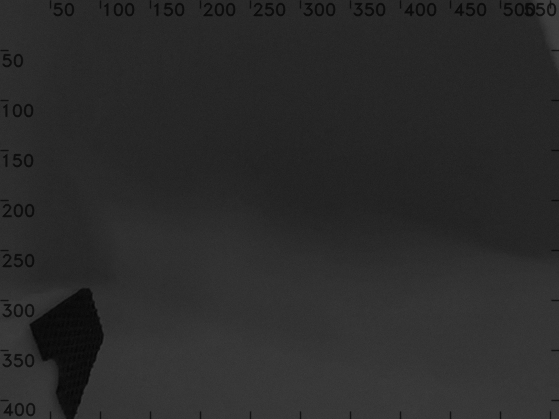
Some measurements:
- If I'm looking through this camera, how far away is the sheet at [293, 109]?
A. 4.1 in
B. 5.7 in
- A.
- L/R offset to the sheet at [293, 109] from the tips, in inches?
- Left: 0.4 in.
